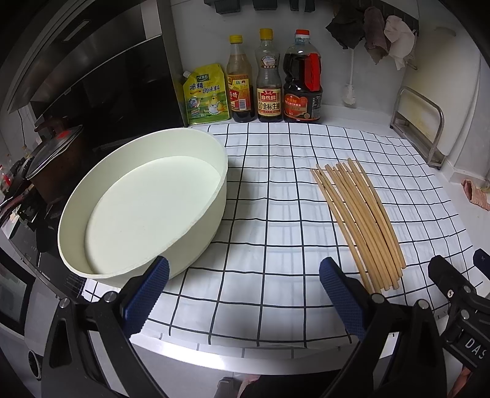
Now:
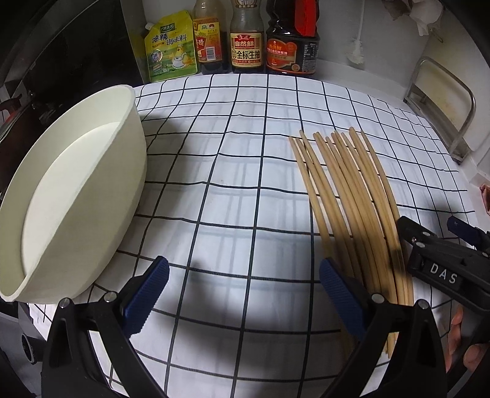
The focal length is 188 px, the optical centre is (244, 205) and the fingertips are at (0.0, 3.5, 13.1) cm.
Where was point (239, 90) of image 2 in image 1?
[270, 136]
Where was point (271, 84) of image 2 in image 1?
[292, 130]
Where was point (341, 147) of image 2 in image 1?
[343, 172]
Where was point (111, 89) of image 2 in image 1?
[176, 130]
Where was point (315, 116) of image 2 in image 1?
[324, 153]
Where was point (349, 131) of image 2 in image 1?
[347, 161]
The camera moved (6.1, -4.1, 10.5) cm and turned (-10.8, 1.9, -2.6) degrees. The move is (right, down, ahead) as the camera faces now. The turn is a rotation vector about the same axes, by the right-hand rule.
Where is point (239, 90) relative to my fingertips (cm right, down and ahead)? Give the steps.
Same point in image 1: (270, 136)
Lens distortion: too large to triangulate
Estimated depth ≈ 26.0 cm
Right of the camera ≈ -0.8 cm
Down from the camera ≈ -18.4 cm
From the fingertips = (right, down, depth) − fingertips = (-0.8, -18.4, 26.0) − (0.0, 3.5, 13.1) = (-0.8, -21.9, 12.9) cm
If I closed now, would that point be between the fingertips? no
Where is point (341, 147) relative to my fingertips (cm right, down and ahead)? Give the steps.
Same point in image 1: (343, 172)
Lens distortion: too large to triangulate
Estimated depth ≈ 19.3 cm
Right of the camera ≈ 11.4 cm
Down from the camera ≈ -6.9 cm
From the fingertips = (right, down, depth) − fingertips = (11.4, -6.9, 19.3) − (0.0, 3.5, 13.1) = (11.4, -10.4, 6.2) cm
If I closed now, would that point be between the fingertips? no
